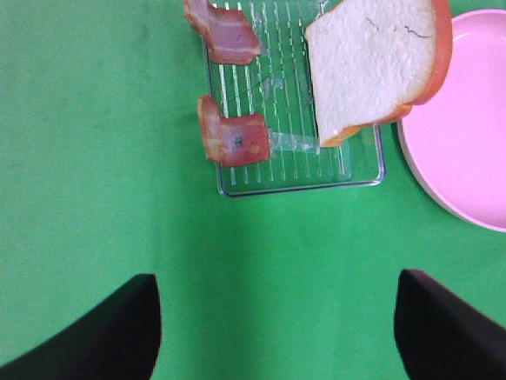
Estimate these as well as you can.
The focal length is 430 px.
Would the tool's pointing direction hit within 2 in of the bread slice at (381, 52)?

No.

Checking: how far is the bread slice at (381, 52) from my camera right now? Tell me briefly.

Roughly 12.2 in.

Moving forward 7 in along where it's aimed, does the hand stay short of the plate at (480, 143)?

Yes.

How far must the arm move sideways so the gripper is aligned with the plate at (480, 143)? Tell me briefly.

It comes to 7.9 in to the right.

